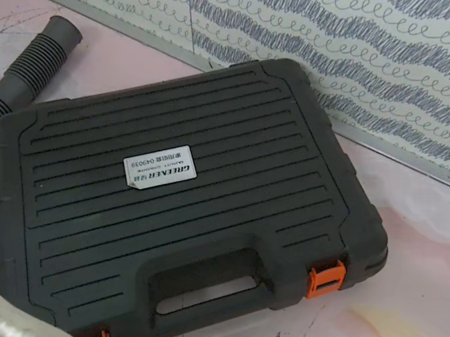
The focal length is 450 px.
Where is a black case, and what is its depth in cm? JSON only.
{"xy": [101, 248], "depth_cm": 41.7}
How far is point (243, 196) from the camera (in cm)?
45.1
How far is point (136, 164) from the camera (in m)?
0.465
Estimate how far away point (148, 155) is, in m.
0.472
